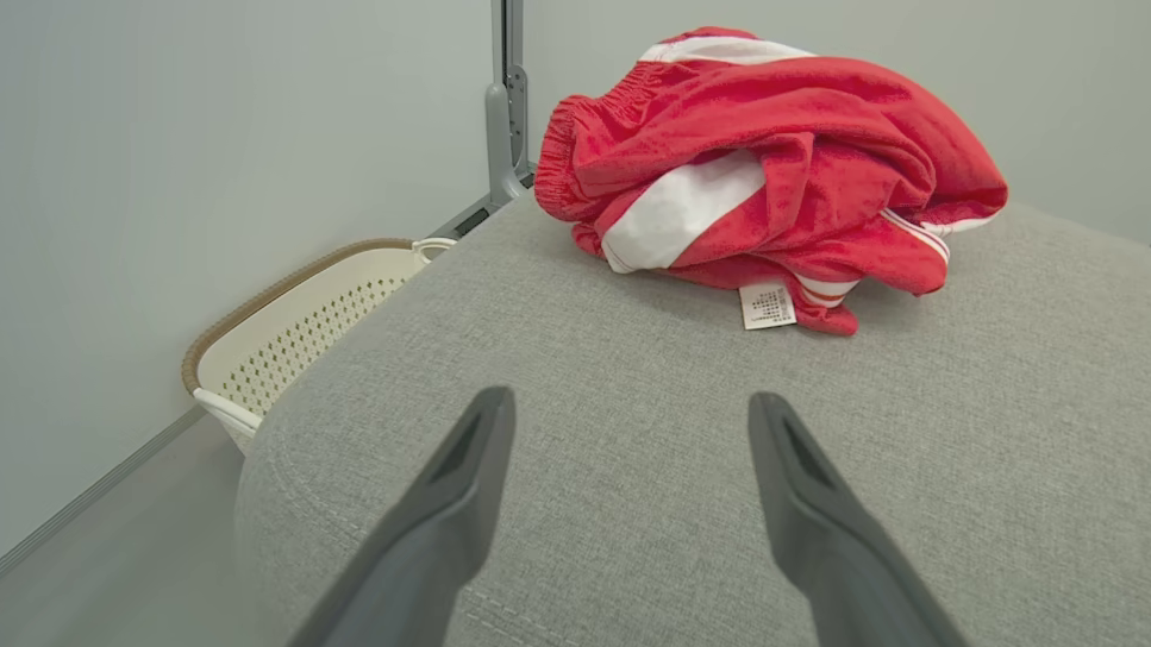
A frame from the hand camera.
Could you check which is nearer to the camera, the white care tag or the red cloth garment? the red cloth garment
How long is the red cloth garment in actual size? 23.5 cm
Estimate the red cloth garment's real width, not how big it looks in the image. 12.0 cm
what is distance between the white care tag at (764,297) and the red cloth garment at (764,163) 7.2 cm
